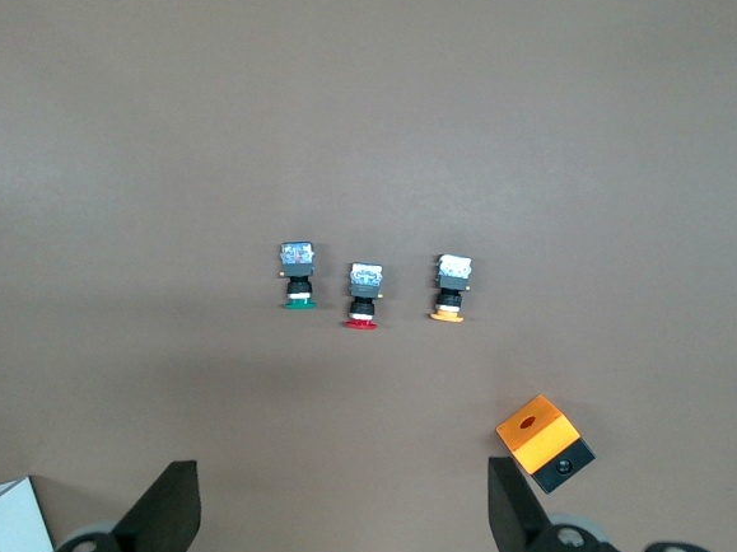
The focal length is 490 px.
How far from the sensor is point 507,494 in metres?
0.13

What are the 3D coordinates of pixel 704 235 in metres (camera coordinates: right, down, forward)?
(0.410, -0.049, 0.591)

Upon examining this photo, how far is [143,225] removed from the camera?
594 mm

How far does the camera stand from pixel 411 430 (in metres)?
0.61

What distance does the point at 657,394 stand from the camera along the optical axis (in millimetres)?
606

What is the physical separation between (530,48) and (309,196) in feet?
1.02

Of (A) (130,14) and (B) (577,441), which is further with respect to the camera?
(A) (130,14)

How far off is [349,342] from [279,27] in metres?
0.38

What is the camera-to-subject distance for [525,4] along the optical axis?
0.57 meters

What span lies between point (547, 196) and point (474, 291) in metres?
0.14

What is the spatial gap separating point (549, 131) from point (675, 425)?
40.2cm

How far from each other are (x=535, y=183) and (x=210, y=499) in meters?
0.56

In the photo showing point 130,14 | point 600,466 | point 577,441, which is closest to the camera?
point 577,441

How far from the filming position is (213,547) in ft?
2.05

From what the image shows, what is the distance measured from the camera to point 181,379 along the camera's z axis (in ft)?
1.99

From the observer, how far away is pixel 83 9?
57.5 centimetres

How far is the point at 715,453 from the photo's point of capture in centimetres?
61.2

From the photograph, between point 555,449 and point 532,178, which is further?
point 532,178

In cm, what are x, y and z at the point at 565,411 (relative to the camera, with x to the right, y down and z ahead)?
(24.7, 17.0, 60.8)

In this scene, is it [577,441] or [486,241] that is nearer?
[577,441]

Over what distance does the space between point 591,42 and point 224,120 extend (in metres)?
0.44

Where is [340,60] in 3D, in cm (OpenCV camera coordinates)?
(-3.3, -25.1, 57.8)

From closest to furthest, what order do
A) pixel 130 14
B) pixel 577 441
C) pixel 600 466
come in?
pixel 577 441, pixel 130 14, pixel 600 466
